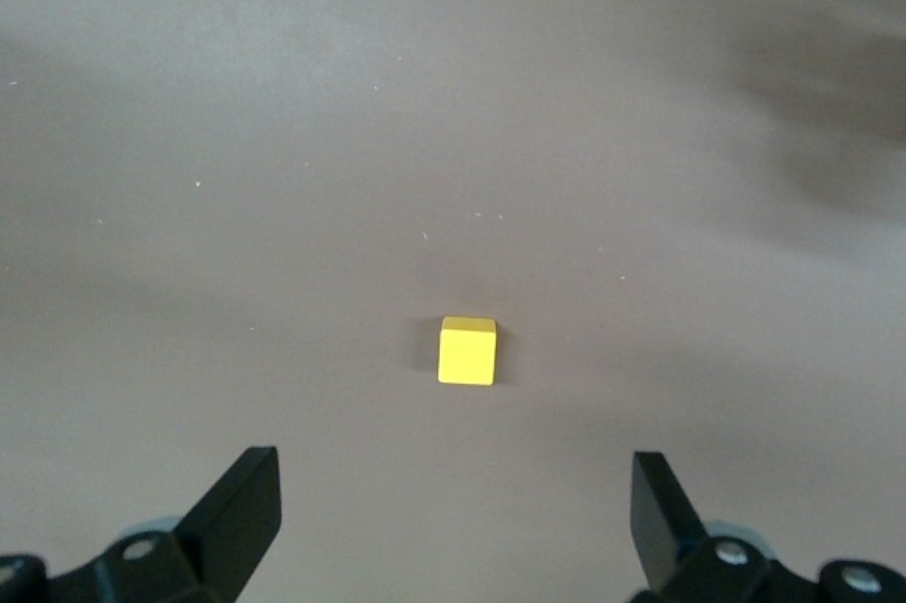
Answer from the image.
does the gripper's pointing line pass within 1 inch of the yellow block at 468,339 no
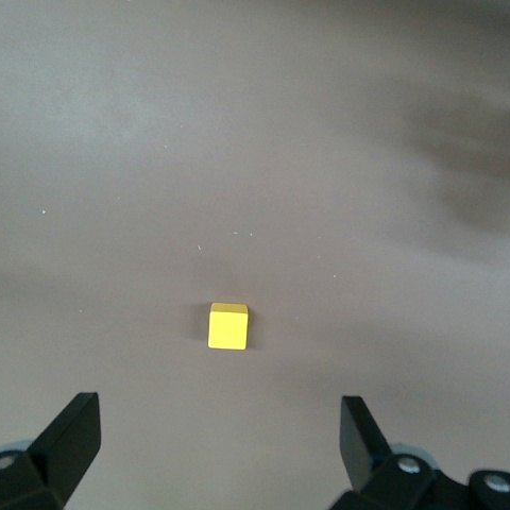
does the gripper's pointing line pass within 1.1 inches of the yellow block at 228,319 no
